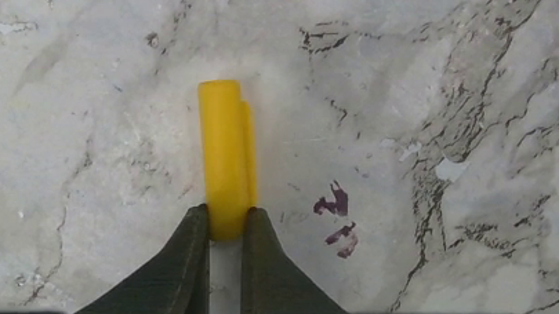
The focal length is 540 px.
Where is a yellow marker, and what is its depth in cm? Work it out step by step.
Location: (227, 117)
Opposite edges: (223, 80), (235, 238)
Size in the image = sqrt((235 - 223)^2 + (238 - 80)^2) = 158 px
True size ≈ 4.2 cm
Distance = focal length * true size / size in the image = 540 * 4.2 / 158 = 14.4 cm
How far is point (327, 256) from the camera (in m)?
0.155
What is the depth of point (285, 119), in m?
0.150
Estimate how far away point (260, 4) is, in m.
0.147
